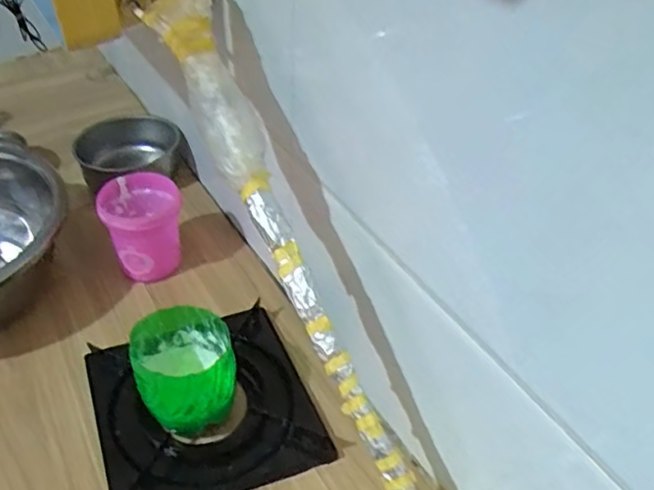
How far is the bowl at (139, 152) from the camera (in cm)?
91.5
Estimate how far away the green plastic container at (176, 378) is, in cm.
57.3
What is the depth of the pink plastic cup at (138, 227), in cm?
73.7
